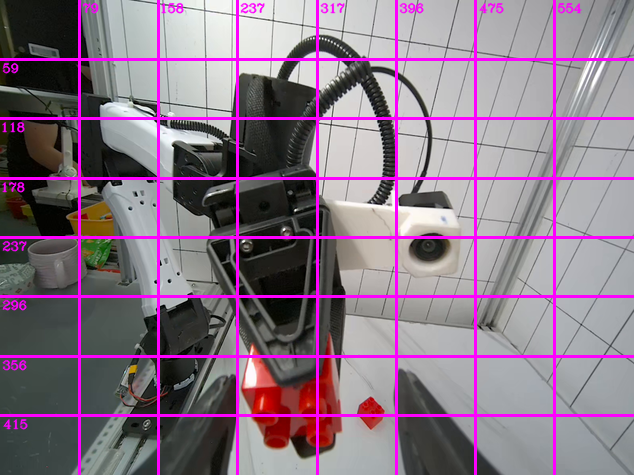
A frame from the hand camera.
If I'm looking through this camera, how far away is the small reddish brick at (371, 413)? It's about 458 millimeters away.
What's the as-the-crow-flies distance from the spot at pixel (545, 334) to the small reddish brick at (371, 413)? Roughly 477 millimeters in a straight line.
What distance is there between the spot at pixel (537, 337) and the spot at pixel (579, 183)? Best guess: 344 millimeters.
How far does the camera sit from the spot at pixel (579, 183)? Depth: 598 millimeters.
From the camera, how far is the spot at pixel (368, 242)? 169 millimeters.
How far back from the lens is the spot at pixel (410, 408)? 79 millimeters, roughly.
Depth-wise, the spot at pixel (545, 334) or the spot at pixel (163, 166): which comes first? The spot at pixel (163, 166), by the look of it.
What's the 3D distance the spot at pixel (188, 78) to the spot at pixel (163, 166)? Estimated: 387 millimeters.
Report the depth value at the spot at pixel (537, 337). Close to 647 millimeters.
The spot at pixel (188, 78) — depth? It's 563 millimeters away.
